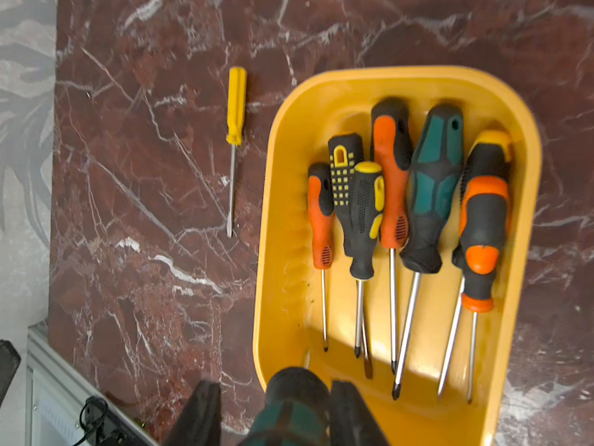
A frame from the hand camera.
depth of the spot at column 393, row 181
approx. 25.5 cm
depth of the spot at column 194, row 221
approx. 39.9 cm
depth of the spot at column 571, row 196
approx. 23.4 cm
